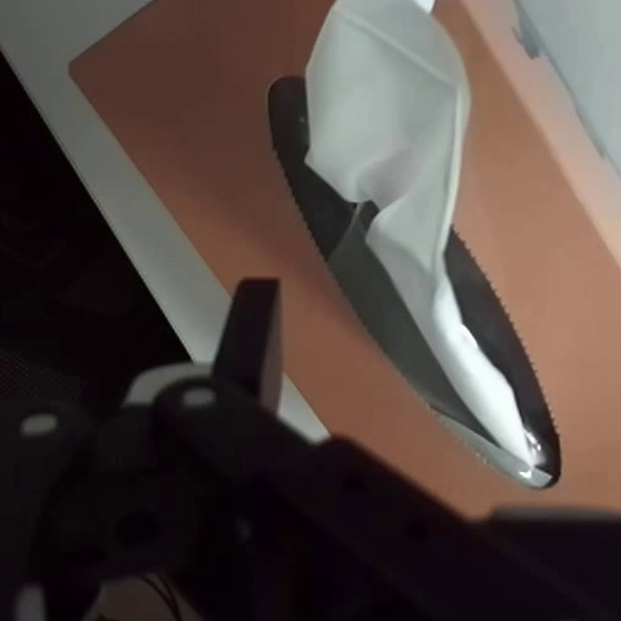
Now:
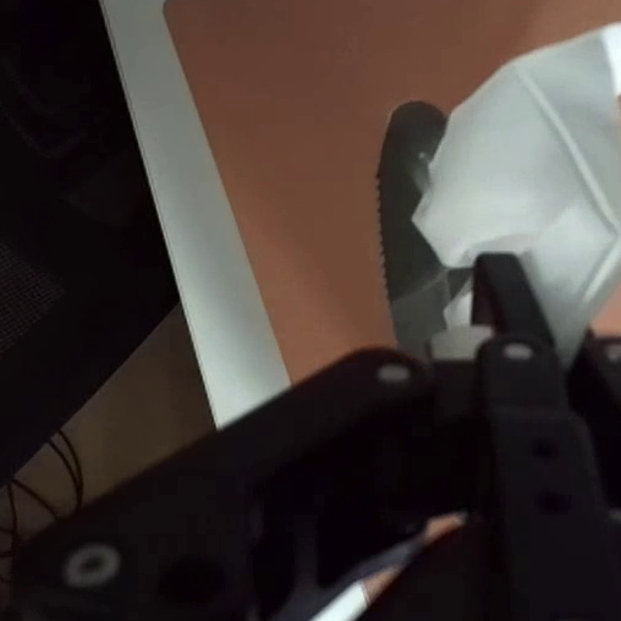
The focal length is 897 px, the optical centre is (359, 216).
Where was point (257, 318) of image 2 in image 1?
hidden
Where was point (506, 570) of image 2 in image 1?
on the gripper
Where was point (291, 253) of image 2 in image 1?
[233, 233]
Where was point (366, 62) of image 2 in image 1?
[236, 58]
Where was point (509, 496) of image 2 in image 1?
on the gripper
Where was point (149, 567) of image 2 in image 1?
on the gripper
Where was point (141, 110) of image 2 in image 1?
[99, 189]
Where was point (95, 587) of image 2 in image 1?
on the gripper
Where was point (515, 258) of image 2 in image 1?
moved
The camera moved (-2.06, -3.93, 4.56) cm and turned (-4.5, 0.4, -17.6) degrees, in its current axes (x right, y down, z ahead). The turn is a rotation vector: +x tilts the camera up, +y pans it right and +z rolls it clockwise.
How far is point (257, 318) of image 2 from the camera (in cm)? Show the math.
In image 1: hidden, so can't triangulate
Estimated depth ≈ 39.9 cm
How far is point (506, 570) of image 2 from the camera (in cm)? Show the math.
In image 1: it moves with the camera, so can't triangulate
Estimated depth ≈ 7.6 cm
